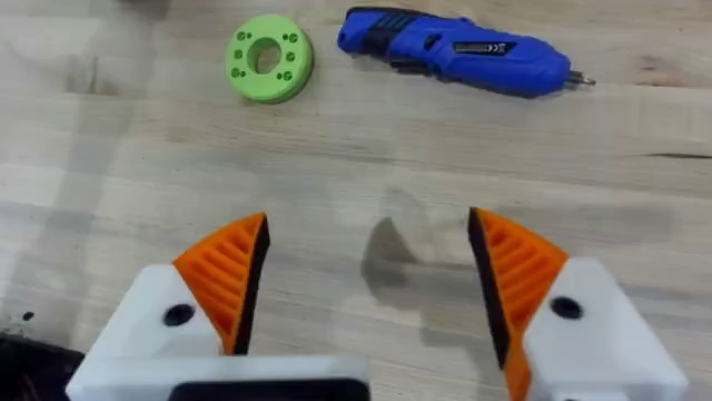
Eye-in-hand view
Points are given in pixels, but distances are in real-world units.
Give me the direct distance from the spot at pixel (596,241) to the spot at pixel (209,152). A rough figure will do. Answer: Approximately 385 millimeters
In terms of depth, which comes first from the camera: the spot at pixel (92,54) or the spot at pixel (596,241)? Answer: The spot at pixel (596,241)
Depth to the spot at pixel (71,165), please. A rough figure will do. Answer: Approximately 473 millimeters
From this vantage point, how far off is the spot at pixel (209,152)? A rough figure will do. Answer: Approximately 436 millimeters
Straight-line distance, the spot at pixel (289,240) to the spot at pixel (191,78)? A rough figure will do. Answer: Approximately 211 millimeters
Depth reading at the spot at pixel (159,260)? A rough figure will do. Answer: Approximately 441 millimeters
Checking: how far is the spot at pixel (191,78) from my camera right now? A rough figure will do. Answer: Approximately 447 millimeters
